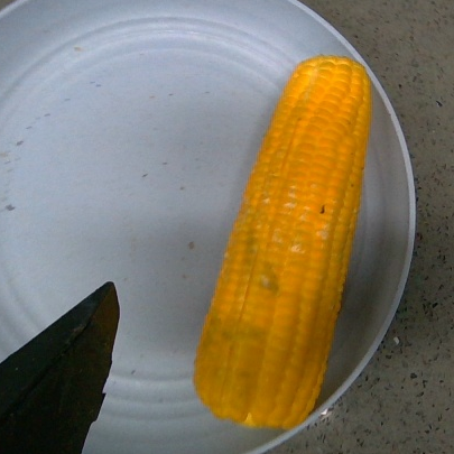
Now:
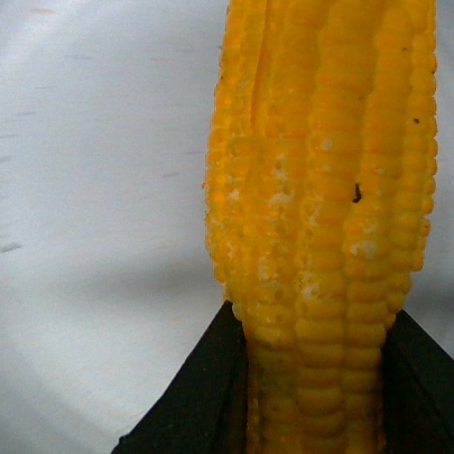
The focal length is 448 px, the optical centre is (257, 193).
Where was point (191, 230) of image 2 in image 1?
[151, 216]
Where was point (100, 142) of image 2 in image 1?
[98, 144]
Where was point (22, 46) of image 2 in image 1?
[58, 69]
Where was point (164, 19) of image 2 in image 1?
[161, 71]
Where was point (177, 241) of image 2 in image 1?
[140, 223]
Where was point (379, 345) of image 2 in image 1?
on the gripper
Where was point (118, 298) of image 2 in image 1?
[86, 258]
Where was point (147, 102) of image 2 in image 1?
[138, 123]
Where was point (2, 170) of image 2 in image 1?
[20, 150]
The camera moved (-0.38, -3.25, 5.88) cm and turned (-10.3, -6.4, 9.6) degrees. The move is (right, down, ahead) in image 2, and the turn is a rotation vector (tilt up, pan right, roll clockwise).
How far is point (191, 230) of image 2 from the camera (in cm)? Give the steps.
Match in image 1: (151, 216)
Lens distortion: small
With the camera's turn undone = (151, 216) rotated by (10.3, 6.4, -9.6) degrees = (201, 149)
Shift in y = 149 − 230 = -81 px
Pixels from centre = 149 − 193 = -44 px
Depth = (focal length × move down − pixels from centre × move ahead) / shift = (448 × (-3.25) − (-44) × 5.88) / (-81) = (-1456 − (-258.72)) / (-81) = -1197.28 / (-81) = 14.8 cm
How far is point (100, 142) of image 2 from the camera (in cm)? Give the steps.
Match in image 1: (98, 144)
Lens distortion: small
With the camera's turn undone = (98, 144) rotated by (10.3, 6.4, -9.6) degrees = (136, 87)
Shift in y = 87 − 142 = -55 px
Pixels from centre = 87 − 193 = -106 px
Depth = (focal length × move down − pixels from centre × move ahead) / shift = (448 × (-3.25) − (-106) × 5.88) / (-55) = (-1456 − (-623.28)) / (-55) = -832.72 / (-55) = 15.1 cm
